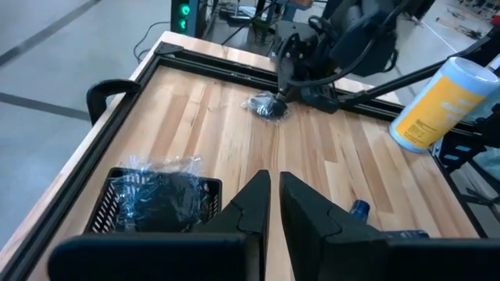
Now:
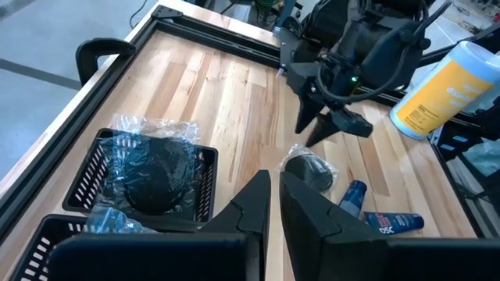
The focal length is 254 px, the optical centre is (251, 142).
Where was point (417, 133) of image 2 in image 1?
[418, 147]
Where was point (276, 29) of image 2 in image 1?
[273, 54]
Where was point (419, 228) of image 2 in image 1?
hidden
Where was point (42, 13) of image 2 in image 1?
[53, 50]
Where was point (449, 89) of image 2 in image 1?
[444, 103]
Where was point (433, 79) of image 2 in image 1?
[428, 94]
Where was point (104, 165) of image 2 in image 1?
[116, 203]
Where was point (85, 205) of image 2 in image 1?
hidden
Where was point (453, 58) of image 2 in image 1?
[444, 74]
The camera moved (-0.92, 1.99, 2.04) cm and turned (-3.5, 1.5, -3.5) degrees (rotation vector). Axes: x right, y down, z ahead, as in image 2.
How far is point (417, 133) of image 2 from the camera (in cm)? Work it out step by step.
Match in image 1: (418, 147)
Lens distortion: small
Without the rotation = (418, 147) rotated by (3.5, -1.5, 3.5) degrees = (408, 141)
Disparity in x = 408 - 417 = -9 px, too small to triangulate
Estimated depth ~ 62.4 cm
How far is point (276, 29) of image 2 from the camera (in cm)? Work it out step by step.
Match in image 1: (273, 54)
Lens distortion: small
Without the rotation = (273, 54) rotated by (3.5, -1.5, 3.5) degrees = (273, 38)
Disparity in y = 38 - 29 = 9 px, too small to triangulate
Estimated depth ~ 74.3 cm
